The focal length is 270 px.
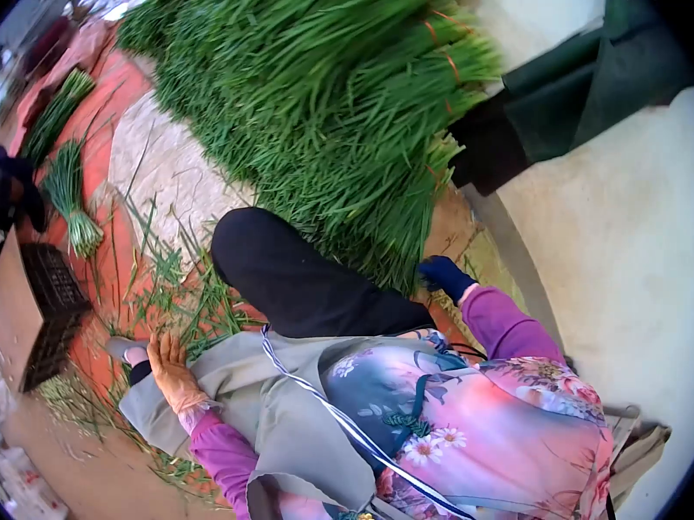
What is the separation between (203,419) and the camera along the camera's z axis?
1.053 feet

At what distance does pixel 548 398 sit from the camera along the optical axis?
5.06 inches

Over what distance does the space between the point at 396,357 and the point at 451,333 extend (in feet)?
2.132

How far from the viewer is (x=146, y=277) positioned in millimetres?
650

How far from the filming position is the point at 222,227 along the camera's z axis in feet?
1.127

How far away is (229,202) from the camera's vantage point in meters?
0.715

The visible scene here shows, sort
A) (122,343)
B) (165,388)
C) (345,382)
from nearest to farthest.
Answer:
(345,382), (165,388), (122,343)

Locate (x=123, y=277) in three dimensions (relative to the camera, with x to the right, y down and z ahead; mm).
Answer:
(-707, 53, 622)

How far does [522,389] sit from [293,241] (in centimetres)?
30.8

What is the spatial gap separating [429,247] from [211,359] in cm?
72.7

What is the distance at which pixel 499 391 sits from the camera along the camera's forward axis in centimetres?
17.0

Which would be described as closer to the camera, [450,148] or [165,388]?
[165,388]

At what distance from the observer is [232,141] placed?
0.606m

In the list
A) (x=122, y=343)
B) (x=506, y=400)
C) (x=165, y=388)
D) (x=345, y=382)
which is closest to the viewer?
(x=506, y=400)

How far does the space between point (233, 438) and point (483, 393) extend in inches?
14.33

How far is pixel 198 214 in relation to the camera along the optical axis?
692mm

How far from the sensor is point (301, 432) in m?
0.227

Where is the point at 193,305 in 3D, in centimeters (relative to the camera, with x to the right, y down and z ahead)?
(-44.9, 13.2, 68.2)

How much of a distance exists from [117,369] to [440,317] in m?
1.119

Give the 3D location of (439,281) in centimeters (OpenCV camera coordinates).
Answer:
(19.4, 4.5, 53.5)

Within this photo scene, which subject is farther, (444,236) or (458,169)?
(444,236)

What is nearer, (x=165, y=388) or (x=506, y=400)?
(x=506, y=400)

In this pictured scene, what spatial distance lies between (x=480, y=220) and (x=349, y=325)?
75.0cm
